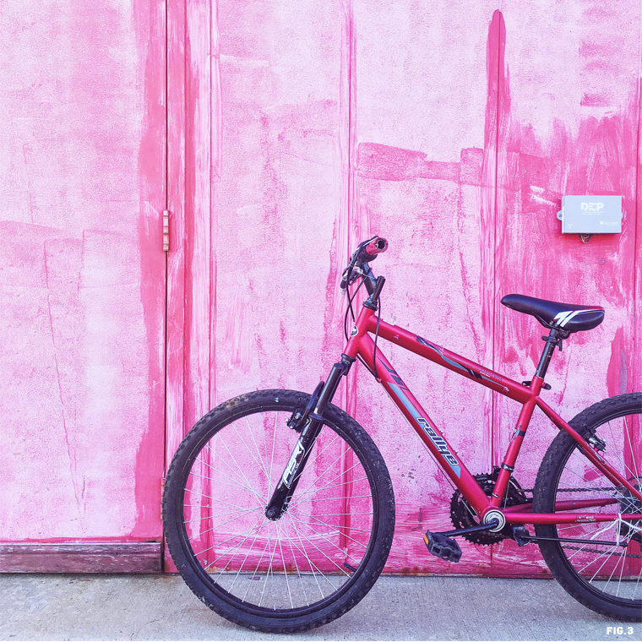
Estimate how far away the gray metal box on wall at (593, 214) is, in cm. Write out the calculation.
Endpoints: (557, 214), (622, 214)
Physical size: about 30.6 cm
Size in pixels = 622 - 557 = 65 px
Focal length: about 560 px
Depth = focal length * physical size / size in pixels = 560 * 30.6 / 65 = 263.6 cm
